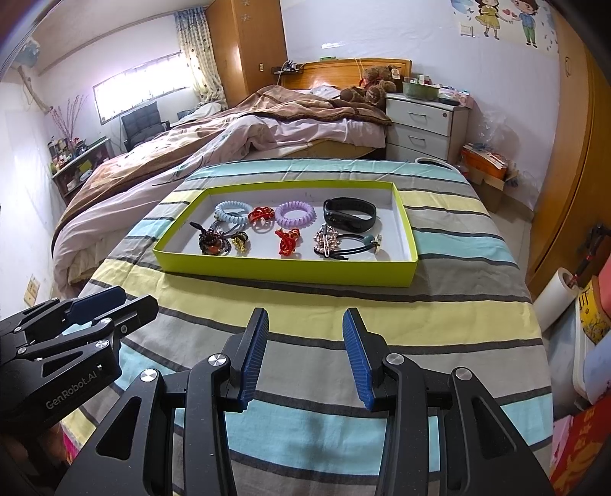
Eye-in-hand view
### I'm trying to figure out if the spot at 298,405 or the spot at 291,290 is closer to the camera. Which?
the spot at 298,405

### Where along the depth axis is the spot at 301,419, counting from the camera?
13.2 centimetres

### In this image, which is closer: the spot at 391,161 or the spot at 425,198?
the spot at 425,198

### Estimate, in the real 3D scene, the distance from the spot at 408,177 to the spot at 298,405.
37.3 centimetres

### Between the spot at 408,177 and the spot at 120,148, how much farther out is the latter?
146.9 centimetres

